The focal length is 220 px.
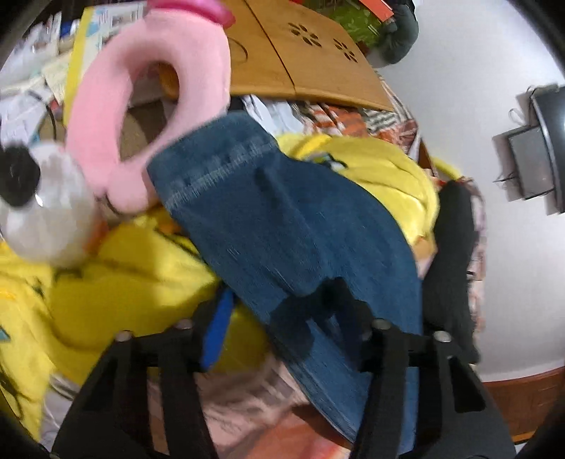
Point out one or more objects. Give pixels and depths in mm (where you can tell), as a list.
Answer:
- wooden lap table (300, 53): 236 mm
- grey plush (46, 212)
- pink plush (152, 106)

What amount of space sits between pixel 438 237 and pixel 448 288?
0.069 metres

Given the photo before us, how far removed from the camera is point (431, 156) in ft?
3.631

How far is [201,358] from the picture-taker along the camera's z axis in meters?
0.060

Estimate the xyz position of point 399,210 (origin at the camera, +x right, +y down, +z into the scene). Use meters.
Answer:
(0.095, -0.015, 0.159)

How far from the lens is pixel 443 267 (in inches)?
8.15

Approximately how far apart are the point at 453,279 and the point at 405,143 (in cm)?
65.3

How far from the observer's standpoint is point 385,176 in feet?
0.531

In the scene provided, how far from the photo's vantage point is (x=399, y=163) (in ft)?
0.567

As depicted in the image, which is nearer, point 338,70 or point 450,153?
point 338,70

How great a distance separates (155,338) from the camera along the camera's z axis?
64 mm

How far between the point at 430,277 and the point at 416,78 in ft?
4.589

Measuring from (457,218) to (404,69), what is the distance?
1.337 metres

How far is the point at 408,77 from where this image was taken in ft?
3.114

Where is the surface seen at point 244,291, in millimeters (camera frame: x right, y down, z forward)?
(-17, 29, 97)

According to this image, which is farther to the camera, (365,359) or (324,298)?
(324,298)

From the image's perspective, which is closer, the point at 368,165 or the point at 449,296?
the point at 368,165

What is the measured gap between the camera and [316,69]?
253 mm
